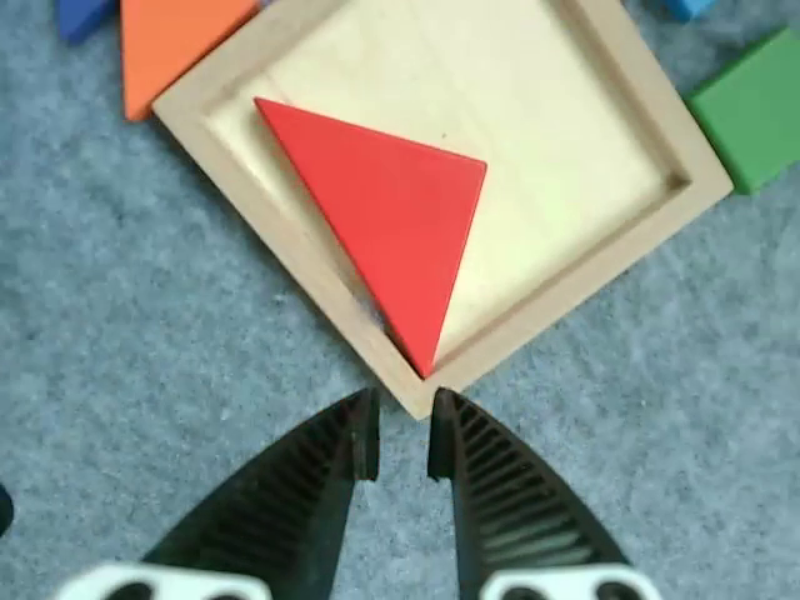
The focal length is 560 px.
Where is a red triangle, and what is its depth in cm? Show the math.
Position in the image: (389, 219)
Edge pixels: (338, 239), (475, 158)
Span in the image = √((475 − 338)² + (239 − 158)²) = 159 px
True span ≈ 4.5 cm
Depth = focal length × true span ÷ span in the image = 560 × 4.5 ÷ 159 = 15.8 cm
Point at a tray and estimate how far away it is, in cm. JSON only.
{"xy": [575, 279], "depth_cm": 16.8}
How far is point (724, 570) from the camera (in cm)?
20.0
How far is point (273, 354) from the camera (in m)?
0.18
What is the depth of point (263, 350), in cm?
17.7
